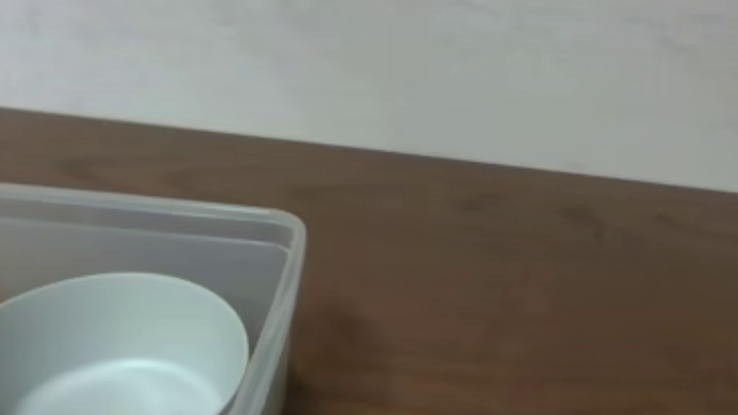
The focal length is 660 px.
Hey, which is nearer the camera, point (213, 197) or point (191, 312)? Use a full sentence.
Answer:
Depth-wise, of point (213, 197) and point (191, 312), the nearer is point (191, 312).
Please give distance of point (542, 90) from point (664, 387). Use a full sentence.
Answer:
The Euclidean distance from point (542, 90) to point (664, 387) measures 28.9 centimetres.
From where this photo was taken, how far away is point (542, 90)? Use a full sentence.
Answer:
The camera sees point (542, 90) at a depth of 55.8 centimetres.
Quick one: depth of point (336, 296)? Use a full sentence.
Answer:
The z-distance from the camera to point (336, 296) is 41.7 centimetres.
